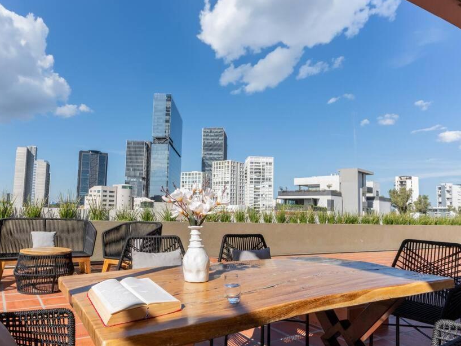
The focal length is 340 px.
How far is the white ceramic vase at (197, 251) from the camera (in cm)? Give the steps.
Edges: (196, 225), (196, 283)
True size ≈ 26.0 cm
Size in the image = 283 - 225 = 58 px
Distance = focal length · true size / size in the image = 340 · 26.0 / 58 = 152.4 cm
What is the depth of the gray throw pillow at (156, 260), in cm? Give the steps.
Edges: (131, 260), (182, 258)
True size ≈ 32.6 cm
Size in the image = √((182 - 131)² + (260 - 258)²) = 51 px
Distance = focal length · true size / size in the image = 340 · 32.6 / 51 = 217.3 cm
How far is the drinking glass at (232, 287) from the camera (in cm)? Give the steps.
Edges: (231, 274), (234, 304)
True size ≈ 10.8 cm
Size in the image = √((234 - 231)² + (304 - 274)²) = 30 px
Distance = focal length · true size / size in the image = 340 · 10.8 / 30 = 122.4 cm
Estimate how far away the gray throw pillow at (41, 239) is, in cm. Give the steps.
Edges: (30, 234), (56, 234)
True size ≈ 34.1 cm
Size in the image = 56 - 30 = 26 px
Distance = focal length · true size / size in the image = 340 · 34.1 / 26 = 445.9 cm
